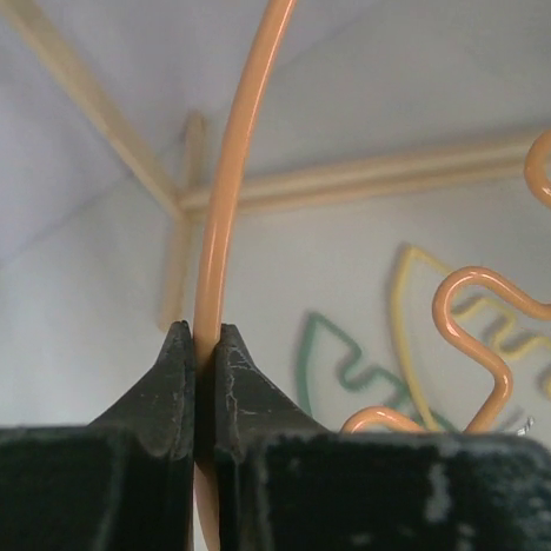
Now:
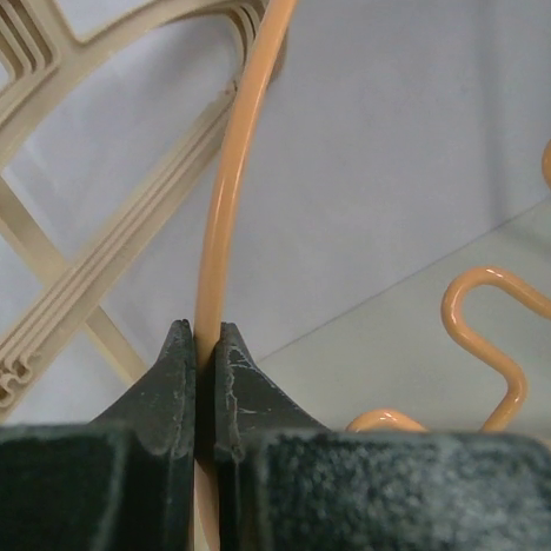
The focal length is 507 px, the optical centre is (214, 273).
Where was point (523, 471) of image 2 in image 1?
on the gripper
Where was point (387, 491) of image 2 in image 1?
on the gripper
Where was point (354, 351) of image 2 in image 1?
[330, 82]
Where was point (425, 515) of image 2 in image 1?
on the gripper
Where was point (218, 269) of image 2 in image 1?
moved
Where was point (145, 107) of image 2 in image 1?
out of view
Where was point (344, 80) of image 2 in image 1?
out of view
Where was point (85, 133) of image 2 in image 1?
out of view
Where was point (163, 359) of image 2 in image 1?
on the gripper
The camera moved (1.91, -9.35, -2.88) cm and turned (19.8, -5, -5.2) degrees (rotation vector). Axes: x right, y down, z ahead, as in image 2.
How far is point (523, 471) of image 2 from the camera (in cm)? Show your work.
Same point in image 1: it moves with the camera, so can't triangulate
Estimated depth ≈ 3.2 cm
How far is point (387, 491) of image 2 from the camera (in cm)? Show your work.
Same point in image 1: it moves with the camera, so can't triangulate
Estimated depth ≈ 3.2 cm
